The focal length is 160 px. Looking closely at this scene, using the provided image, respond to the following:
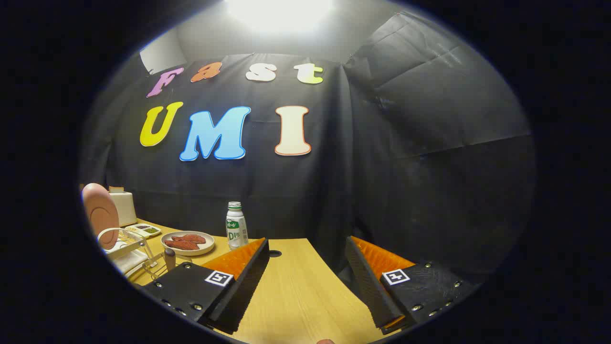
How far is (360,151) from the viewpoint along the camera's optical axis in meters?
0.679

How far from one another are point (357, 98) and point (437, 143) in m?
0.518

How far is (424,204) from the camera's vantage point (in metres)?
0.388

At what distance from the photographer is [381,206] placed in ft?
1.786

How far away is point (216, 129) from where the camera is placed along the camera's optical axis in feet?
1.982

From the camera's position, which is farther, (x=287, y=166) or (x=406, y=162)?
(x=287, y=166)

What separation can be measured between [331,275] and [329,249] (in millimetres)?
429

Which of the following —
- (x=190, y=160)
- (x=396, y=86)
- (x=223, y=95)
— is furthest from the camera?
(x=223, y=95)

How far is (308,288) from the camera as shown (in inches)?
8.07

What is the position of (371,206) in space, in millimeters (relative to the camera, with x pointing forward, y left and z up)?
(593, -249, -132)

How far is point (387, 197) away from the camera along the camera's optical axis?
528 millimetres

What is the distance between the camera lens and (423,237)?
36.4 centimetres

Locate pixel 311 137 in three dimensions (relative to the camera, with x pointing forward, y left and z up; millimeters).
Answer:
(700, -6, 214)

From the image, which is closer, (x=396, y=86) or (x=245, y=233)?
(x=245, y=233)

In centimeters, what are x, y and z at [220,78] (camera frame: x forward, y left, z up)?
(63.4, 54.3, 69.0)

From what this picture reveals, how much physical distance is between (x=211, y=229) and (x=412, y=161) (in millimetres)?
812

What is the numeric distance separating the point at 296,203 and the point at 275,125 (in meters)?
0.412

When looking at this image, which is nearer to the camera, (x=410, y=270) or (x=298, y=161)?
(x=410, y=270)

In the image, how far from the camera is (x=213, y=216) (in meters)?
0.533

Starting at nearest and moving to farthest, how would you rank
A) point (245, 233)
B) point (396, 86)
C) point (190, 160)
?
point (245, 233) → point (396, 86) → point (190, 160)

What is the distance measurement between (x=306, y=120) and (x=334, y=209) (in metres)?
0.501

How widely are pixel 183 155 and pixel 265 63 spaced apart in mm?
811

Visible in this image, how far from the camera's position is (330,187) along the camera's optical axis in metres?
0.686
